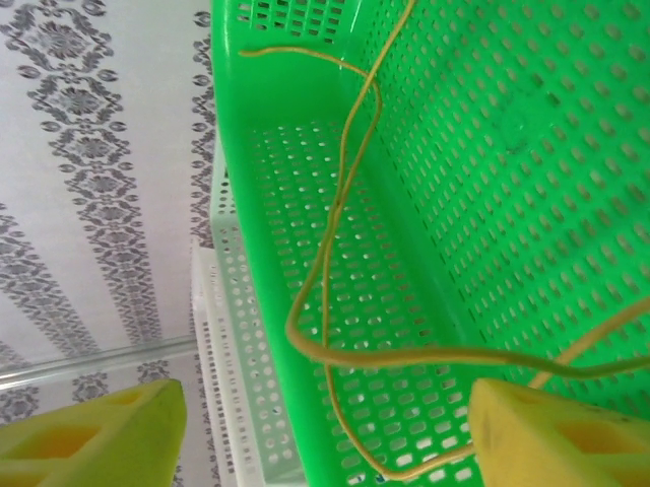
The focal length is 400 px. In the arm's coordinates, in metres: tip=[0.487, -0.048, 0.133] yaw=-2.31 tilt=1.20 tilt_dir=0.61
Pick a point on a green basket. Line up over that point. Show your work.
Green basket: pixel (495, 228)
Where the gripper would land: (624, 323)
Gap right in the picture: about -0.063 m
Gap up in the picture: about 0.021 m
Picture right, in the arm's axes = (cos(yaw), sin(yaw)) = (cos(-2.31), sin(-2.31)) = (-0.674, -0.739)
Picture up, in the arm's axes = (-sin(yaw), cos(yaw)) = (0.739, -0.674)
Move = gap right * picture right + gap up * picture up = -0.063 * (-0.674, -0.739) + 0.021 * (0.739, -0.674) = (0.058, 0.032) m
New position = tip + move = (0.487, -0.048) + (0.058, 0.032) = (0.545, -0.016) m
Length of the move = sqrt(0.058^2 + 0.032^2) = 0.066 m
Lined up before the move (within 0.02 m)? 0.066 >= 0.02, so no
